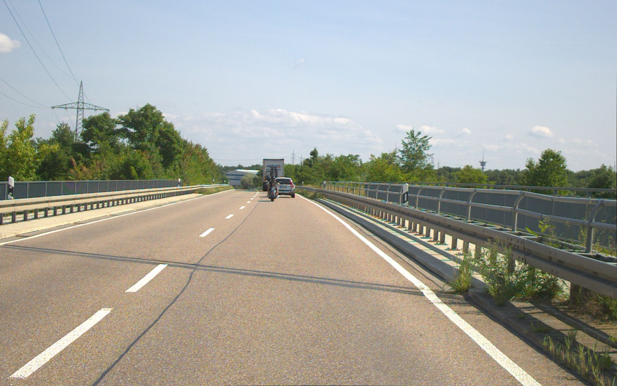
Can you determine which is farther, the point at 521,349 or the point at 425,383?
the point at 521,349

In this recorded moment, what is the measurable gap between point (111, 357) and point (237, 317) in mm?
2755

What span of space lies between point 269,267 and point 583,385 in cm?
1052

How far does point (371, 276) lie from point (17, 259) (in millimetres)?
6728

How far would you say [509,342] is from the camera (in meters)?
10.5

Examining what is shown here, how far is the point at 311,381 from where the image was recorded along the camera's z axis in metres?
8.41

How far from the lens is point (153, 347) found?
33.1 ft

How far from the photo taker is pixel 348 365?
914cm

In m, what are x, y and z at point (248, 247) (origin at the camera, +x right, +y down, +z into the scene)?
(-1.22, 1.24, 23.44)

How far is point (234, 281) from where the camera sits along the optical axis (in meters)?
16.1

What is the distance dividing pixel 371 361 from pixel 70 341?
2.95 meters

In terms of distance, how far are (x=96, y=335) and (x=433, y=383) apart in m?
3.78

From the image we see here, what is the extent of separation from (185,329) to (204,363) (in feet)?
6.79

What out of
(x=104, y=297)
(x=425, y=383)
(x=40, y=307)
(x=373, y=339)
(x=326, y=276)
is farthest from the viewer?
(x=326, y=276)

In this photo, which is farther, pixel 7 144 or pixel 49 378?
pixel 7 144

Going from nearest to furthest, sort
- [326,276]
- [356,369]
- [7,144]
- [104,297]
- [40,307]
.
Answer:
[356,369] < [40,307] < [104,297] < [326,276] < [7,144]

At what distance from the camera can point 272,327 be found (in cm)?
1134

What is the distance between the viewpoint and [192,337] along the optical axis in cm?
1071

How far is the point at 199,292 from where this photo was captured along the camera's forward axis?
14.6 metres

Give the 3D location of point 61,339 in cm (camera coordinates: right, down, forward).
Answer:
(-234, 142, 1050)

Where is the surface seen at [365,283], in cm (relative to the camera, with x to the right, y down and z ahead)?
(85, 135, 1577)

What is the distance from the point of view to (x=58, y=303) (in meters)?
13.2
